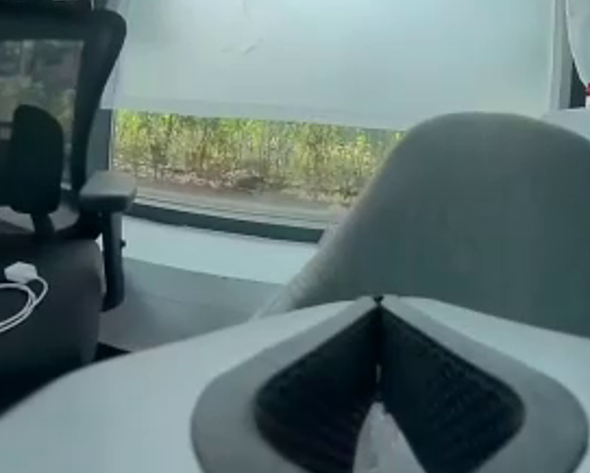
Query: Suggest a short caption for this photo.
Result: Two chairs by a window
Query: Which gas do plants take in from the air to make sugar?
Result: Carbon dioxide
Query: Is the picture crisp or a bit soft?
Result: A bit soft and blurry
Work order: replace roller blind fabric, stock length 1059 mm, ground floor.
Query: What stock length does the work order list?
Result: The work order lists a stock length of 1059 mm.
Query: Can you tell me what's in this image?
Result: A black office chair with a white cable on its seat and a grey rounded chair back stand near a window with a lowered blind and greenery outside, with part of a gripper in the foreground.
Query: How far off is the backrest at (x=523, y=210) from whoever took this picture in cm? Round it. Digits only.
Result: 27
